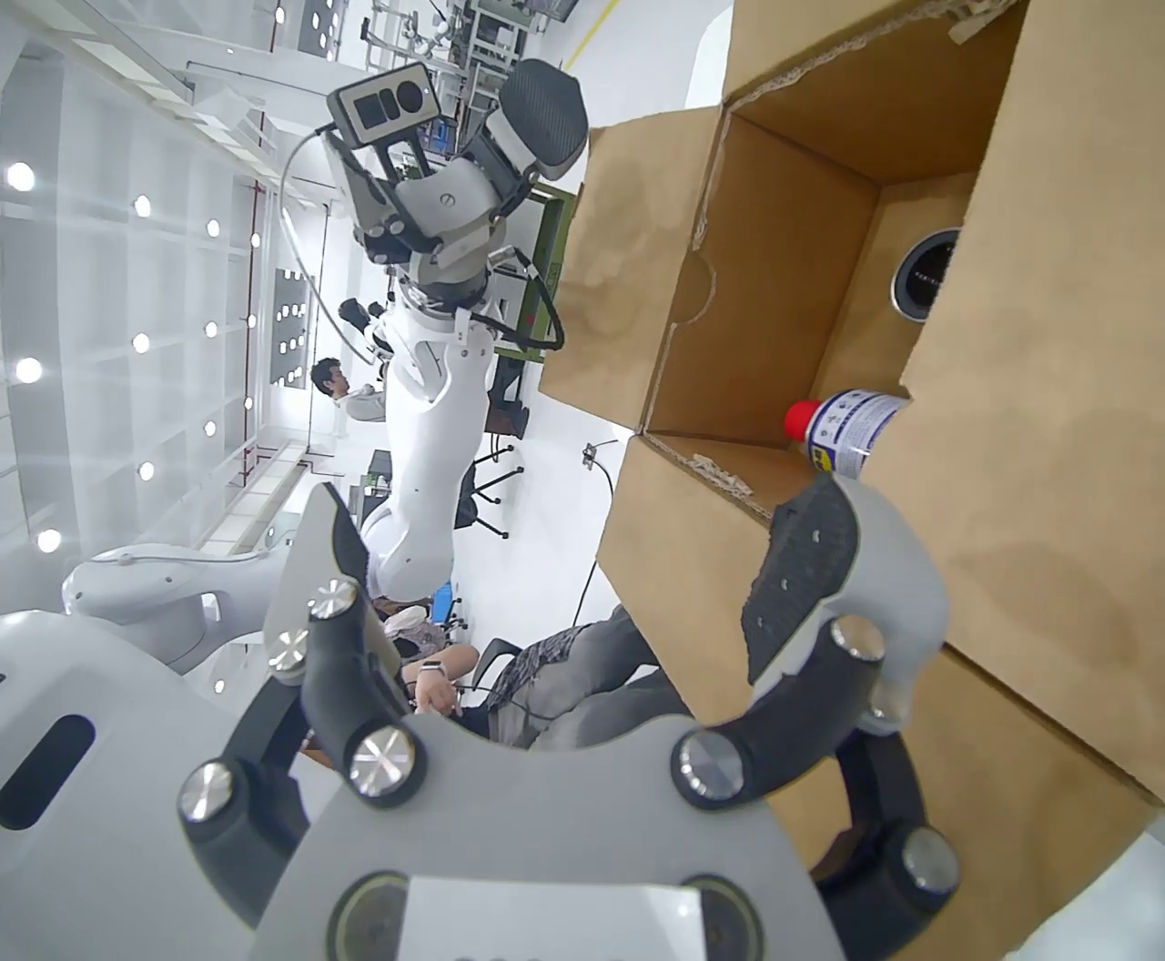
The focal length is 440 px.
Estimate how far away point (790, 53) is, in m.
0.212
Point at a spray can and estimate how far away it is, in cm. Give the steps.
Location: (842, 422)
Edges: (811, 460), (859, 389)
Apparent size = sqrt((859 - 811)**2 + (460 - 389)**2) = 86 px
Physical size ~ 5.6 cm
Depth = focal length * physical size / apparent size = 440 * 5.6 / 86 = 28.7 cm
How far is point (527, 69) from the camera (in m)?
0.230
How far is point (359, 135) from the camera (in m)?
0.271
